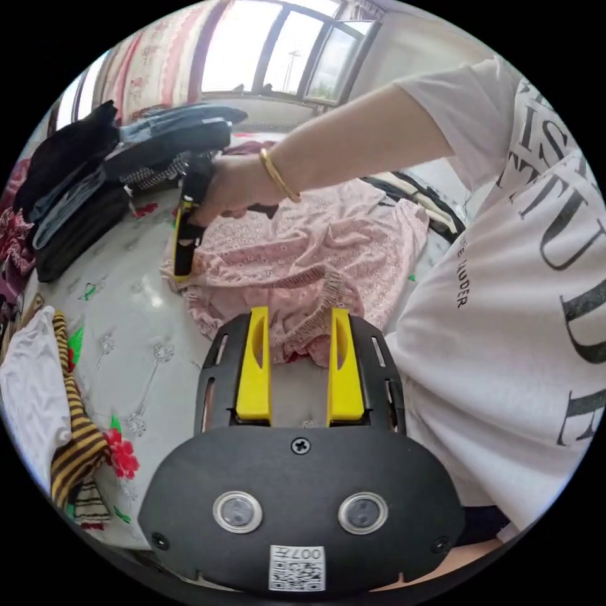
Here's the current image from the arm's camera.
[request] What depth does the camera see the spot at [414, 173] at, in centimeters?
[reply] Depth: 166.9 centimeters.
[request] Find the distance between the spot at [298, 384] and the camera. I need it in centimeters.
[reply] 27.6 centimeters or so.
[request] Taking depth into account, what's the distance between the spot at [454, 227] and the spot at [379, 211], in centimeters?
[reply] They're about 64.4 centimeters apart.
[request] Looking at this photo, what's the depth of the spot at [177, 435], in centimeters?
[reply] The camera is 18.5 centimeters from the spot at [177, 435].
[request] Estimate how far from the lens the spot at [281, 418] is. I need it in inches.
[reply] Roughly 9.5 inches from the viewpoint.
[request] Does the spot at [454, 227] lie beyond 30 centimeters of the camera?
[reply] Yes
